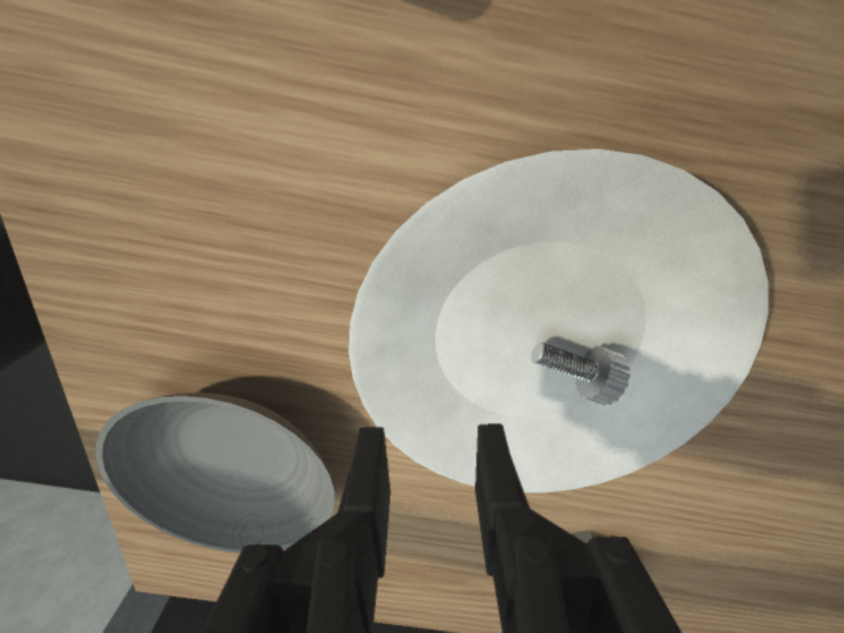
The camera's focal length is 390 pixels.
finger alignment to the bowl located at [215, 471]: left: 125 mm, down: 103 mm
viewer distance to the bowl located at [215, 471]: 233 mm
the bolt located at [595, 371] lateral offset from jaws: right: 71 mm
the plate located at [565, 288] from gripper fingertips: 96 mm
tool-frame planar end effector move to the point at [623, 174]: right: 63 mm, up: 68 mm
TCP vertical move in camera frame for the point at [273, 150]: up
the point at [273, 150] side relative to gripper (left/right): left
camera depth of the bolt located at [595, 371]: 168 mm
